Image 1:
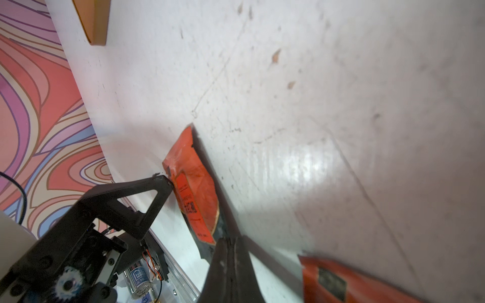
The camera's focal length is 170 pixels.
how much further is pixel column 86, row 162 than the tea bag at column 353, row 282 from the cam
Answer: 46.7 cm behind.
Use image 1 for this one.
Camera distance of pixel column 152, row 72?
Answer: It's 11.9 cm away.
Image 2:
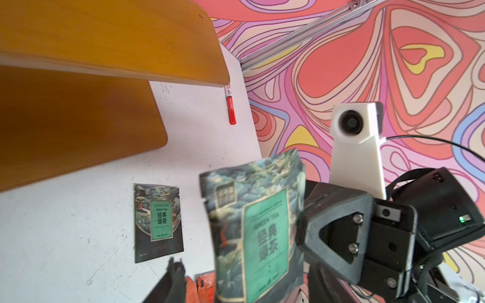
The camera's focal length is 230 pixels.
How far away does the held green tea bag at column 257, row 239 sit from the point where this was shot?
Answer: Its depth is about 10.8 cm.
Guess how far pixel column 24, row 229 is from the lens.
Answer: The camera is 19.9 cm from pixel column 24, row 229.
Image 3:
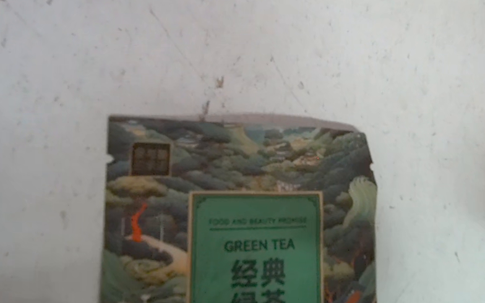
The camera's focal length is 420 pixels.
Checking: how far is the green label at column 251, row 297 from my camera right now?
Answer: The green label at column 251, row 297 sits about 11.2 cm away.
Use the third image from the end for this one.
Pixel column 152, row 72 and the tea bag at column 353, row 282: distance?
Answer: Looks like 14.8 cm.
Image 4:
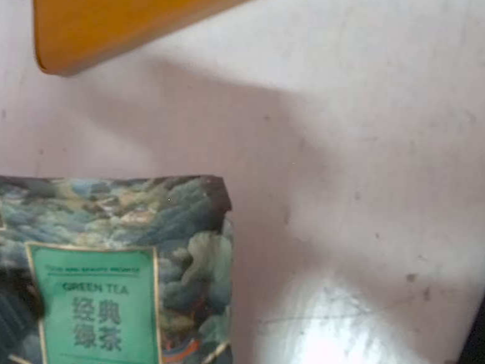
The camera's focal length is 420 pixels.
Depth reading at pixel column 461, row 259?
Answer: The camera is 10.8 cm from pixel column 461, row 259.
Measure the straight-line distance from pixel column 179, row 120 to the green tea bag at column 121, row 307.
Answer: Roughly 7.3 cm.
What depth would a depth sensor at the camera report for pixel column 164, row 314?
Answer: Maybe 11.9 cm.
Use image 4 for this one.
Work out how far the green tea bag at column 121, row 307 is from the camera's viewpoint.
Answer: The camera is 12.0 cm from the green tea bag at column 121, row 307.
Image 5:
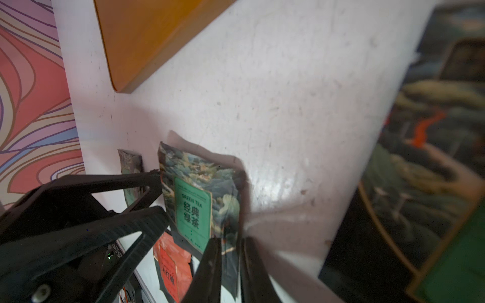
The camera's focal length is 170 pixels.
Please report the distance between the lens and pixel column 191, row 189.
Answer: I'd estimate 11.6 cm.
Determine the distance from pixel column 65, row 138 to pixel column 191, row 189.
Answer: roughly 56.8 cm
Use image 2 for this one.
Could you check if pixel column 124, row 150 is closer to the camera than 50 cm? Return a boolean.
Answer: true
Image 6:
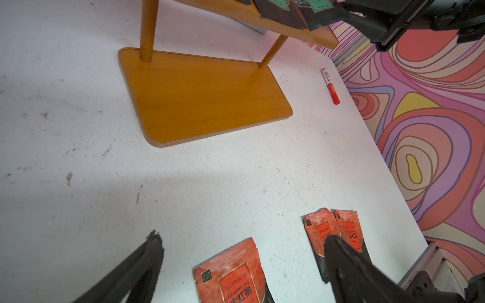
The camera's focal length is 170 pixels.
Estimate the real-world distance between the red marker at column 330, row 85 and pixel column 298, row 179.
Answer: roughly 41.8 cm
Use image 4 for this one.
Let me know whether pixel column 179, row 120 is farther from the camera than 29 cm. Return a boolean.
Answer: false
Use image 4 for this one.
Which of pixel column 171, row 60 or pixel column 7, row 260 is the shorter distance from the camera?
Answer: Pixel column 7, row 260, it seems.
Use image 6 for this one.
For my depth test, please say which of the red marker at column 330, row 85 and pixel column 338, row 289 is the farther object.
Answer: I'd go with the red marker at column 330, row 85.
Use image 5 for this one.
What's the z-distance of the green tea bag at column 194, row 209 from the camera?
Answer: That's 11.8 cm.
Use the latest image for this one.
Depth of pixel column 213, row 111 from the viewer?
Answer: 25.4 cm.
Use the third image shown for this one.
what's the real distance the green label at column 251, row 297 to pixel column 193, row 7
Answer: 7.7 cm
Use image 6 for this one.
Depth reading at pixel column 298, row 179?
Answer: That's 30.9 cm.
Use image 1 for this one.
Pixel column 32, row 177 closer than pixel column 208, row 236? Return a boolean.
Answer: false
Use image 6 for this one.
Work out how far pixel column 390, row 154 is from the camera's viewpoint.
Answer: 63.1 cm.
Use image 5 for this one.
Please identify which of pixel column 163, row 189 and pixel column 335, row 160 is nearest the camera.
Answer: Pixel column 335, row 160 is the nearer one.
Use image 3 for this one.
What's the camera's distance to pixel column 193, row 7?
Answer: 12.0 cm.
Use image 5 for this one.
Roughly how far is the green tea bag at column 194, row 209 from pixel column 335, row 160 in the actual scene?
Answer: Approximately 9.2 cm.
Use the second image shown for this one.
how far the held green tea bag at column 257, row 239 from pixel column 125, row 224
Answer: They're about 23.1 cm apart.
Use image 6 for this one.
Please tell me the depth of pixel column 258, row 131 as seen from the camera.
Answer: The depth is 30.3 cm.
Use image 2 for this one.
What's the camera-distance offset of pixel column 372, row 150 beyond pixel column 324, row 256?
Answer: Approximately 4.9 cm.
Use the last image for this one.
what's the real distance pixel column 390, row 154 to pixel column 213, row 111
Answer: Best guess: 70.8 cm.
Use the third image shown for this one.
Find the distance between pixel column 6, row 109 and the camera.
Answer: The camera is 10.5 cm from pixel column 6, row 109.
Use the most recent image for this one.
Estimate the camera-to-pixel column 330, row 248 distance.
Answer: 9.0 cm from the camera.
